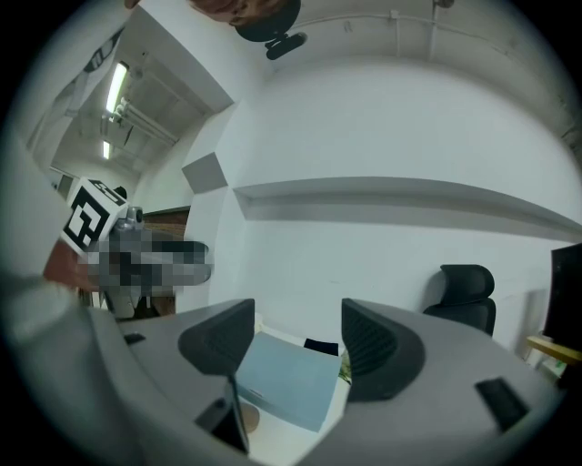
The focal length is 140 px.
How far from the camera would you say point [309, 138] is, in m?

0.639 metres

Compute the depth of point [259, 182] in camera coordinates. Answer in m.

0.689 metres

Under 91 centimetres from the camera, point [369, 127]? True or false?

true

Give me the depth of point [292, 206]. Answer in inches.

30.7 inches

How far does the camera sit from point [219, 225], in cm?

70.4 centimetres

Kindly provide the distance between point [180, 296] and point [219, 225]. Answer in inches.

24.3 inches

